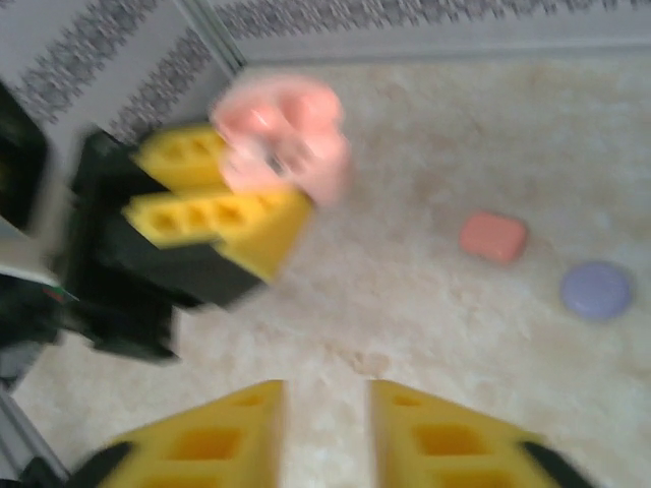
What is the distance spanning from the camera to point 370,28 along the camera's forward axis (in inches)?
24.55

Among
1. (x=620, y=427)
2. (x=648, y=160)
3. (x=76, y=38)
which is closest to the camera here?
(x=620, y=427)

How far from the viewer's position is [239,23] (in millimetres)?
762

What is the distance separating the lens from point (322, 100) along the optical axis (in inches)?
5.73

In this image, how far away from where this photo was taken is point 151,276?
148 millimetres

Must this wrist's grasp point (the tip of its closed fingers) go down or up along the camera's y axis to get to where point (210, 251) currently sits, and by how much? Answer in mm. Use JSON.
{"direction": "up", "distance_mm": 34}

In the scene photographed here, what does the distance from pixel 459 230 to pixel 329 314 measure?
168 millimetres

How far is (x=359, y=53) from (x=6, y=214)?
0.655m

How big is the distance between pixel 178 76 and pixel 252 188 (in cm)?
74.8

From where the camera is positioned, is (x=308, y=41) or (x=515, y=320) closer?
(x=515, y=320)

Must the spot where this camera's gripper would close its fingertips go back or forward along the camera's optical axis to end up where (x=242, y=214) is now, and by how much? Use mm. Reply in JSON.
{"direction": "forward", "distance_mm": 57}

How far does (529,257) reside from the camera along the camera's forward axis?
15.06 inches

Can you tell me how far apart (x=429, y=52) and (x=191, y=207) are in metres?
0.568

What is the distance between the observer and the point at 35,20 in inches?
22.97

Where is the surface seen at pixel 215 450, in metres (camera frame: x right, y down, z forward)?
(-0.020, 0.037, 0.073)

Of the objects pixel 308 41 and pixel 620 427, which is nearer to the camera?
pixel 620 427

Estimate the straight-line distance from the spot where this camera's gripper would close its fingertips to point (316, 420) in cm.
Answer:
32.7

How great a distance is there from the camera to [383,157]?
1.727 feet

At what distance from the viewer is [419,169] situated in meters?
0.492

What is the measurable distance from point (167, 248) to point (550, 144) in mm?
433

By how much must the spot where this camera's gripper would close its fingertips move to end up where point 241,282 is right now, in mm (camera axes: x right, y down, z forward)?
(-35, -22, 69)

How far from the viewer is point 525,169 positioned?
430 mm

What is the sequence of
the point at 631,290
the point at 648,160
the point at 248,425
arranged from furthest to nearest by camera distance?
the point at 648,160 → the point at 631,290 → the point at 248,425

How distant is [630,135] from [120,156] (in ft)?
1.521

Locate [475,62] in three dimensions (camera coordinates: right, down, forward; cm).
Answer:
(20.4, -25.3, 54.1)

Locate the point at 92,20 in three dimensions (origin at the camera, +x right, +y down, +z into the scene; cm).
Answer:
(-37.7, -36.7, 63.9)
